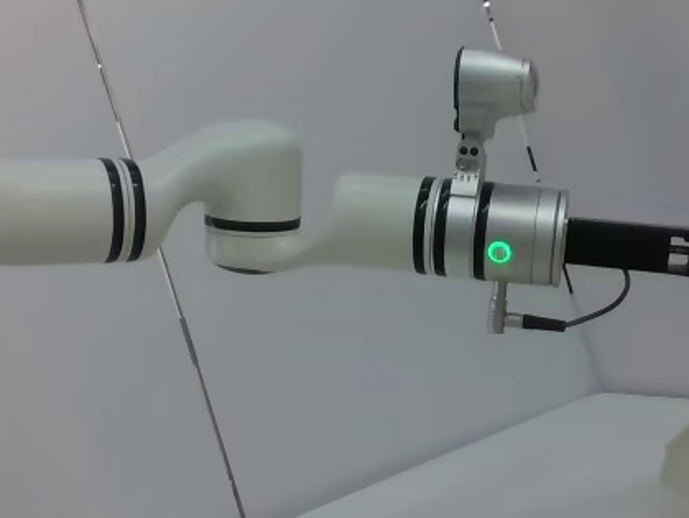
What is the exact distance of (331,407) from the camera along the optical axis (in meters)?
0.980

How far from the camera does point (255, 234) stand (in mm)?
606

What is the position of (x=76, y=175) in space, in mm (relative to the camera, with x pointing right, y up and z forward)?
(-142, 45, 542)

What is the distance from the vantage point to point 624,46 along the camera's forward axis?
86.9 cm

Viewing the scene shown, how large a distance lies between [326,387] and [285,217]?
401 mm

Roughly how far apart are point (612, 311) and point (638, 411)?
115mm

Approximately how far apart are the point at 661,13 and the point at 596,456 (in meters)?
0.376

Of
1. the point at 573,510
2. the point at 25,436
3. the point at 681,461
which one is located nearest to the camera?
the point at 681,461

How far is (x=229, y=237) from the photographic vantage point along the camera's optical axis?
1.995 ft

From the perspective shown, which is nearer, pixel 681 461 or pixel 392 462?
pixel 681 461

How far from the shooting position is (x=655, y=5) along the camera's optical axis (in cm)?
81.9

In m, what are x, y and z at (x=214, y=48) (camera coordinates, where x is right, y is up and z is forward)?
(-0.122, 0.200, 0.956)

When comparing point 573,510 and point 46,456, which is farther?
point 46,456

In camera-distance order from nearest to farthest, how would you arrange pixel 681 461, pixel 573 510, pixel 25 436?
1. pixel 681 461
2. pixel 573 510
3. pixel 25 436

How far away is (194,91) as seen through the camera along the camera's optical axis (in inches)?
37.33

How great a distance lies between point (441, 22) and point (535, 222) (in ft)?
1.738

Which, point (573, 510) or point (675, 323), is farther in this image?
point (675, 323)

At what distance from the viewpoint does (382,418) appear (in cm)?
99.6

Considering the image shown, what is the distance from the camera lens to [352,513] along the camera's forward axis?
0.893 m

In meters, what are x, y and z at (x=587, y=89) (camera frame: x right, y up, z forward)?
(0.231, 0.161, 0.935)

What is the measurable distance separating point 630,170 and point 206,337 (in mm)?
425

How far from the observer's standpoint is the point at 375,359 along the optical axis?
3.267 feet

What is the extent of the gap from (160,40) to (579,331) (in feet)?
1.725
